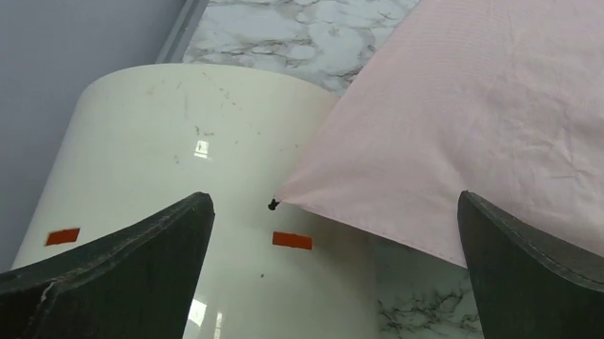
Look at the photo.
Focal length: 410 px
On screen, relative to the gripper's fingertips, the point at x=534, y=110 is higher.
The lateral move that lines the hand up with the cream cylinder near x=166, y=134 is 0.10 m left.
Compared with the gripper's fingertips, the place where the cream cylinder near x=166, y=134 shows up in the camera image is higher.
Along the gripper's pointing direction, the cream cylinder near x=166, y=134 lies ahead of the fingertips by 0.07 m.
